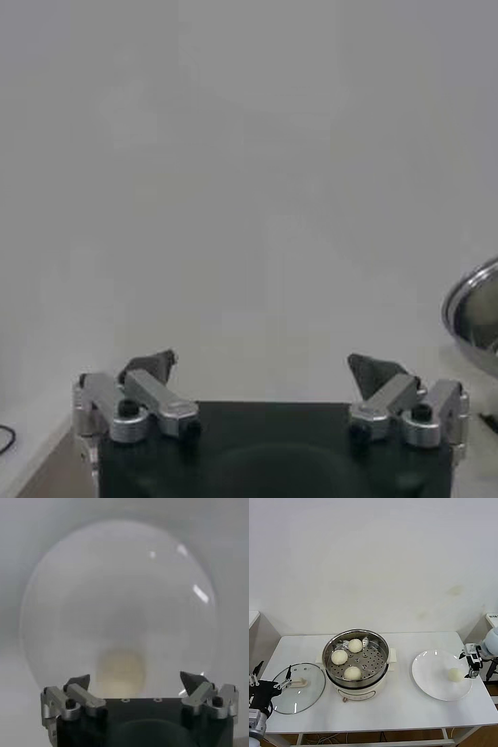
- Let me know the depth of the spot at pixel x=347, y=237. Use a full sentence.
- The spot at pixel x=347, y=237 lies at roughly 66.7 centimetres from the camera.
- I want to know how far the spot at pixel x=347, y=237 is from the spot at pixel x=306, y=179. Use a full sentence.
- The vector from the spot at pixel x=347, y=237 to the spot at pixel x=306, y=179 has a length of 10.6 centimetres.
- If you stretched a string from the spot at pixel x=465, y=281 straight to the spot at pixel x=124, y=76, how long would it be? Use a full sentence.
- The Euclidean distance from the spot at pixel x=465, y=281 to the spot at pixel x=124, y=76 measures 54.3 centimetres.
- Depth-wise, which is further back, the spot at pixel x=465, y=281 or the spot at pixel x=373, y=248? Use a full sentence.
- When the spot at pixel x=465, y=281 and the spot at pixel x=373, y=248 are compared by camera distance, the farther is the spot at pixel x=373, y=248.
